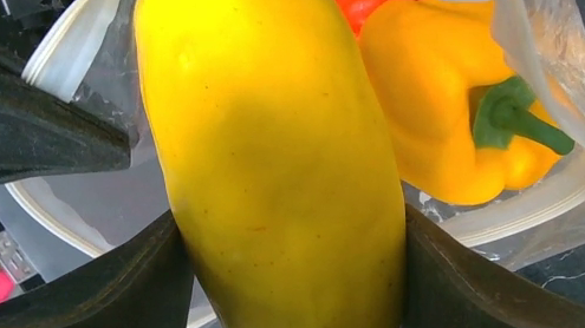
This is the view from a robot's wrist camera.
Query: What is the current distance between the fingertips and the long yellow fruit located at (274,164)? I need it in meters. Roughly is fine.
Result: 0.05 metres
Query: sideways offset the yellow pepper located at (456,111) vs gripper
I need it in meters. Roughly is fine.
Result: Right 0.05 metres
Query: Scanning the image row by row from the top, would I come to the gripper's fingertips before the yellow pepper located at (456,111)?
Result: No
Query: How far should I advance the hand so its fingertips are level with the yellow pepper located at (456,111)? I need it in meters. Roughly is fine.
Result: 0.03 metres
